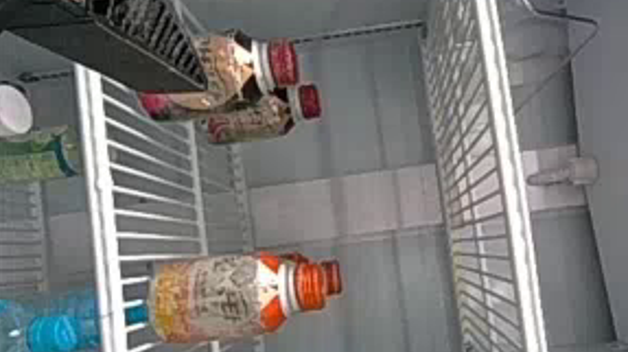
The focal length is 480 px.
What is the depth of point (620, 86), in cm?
53.1
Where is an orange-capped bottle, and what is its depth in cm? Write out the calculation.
Pixel: (224, 300)
Edge pixels: (148, 303), (325, 292)
Size in the image = √((325 − 148)² + (303 − 292)²) = 177 px
Physical size ≈ 13.3 cm
Distance = focal length × physical size ÷ size in the image = 480 × 13.3 ÷ 177 = 36.1 cm
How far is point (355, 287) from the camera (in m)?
0.668
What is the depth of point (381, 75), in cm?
68.1
